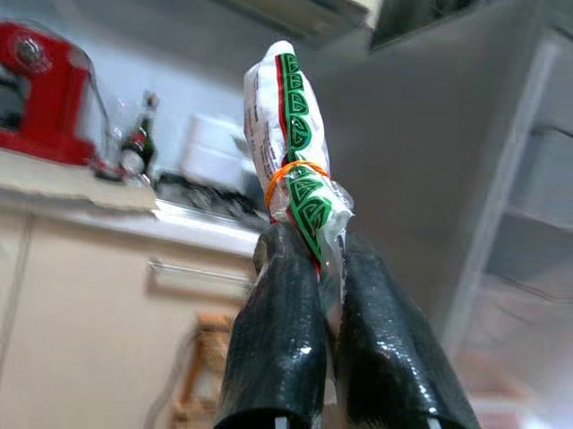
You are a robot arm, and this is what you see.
Please report the distance between the lens and the packet at (291,160).
(A) 11.2 cm
(B) 18.9 cm
(A)
Please report the distance between the lens and point (176,225).
(A) 63.9 cm
(B) 129.9 cm
(A)
Please report the distance between the lens and point (514,102).
(A) 28.5 cm
(B) 46.1 cm
(A)
Please report the distance between the lens and point (465,190).
(A) 59.1 cm
(B) 113.6 cm
(C) 16.0 cm
(D) 30.8 cm
(D)
Please report the distance between the lens and point (207,146).
(A) 94.3 cm
(B) 138.6 cm
(A)
Please report the distance between the lens and point (277,131).
(A) 3.3 cm
(B) 12.1 cm
(C) 6.3 cm
(D) 1.7 cm
(B)
Give me the depth of point (81,42).
(A) 169.1 cm
(B) 58.9 cm
(C) 99.8 cm
(C)
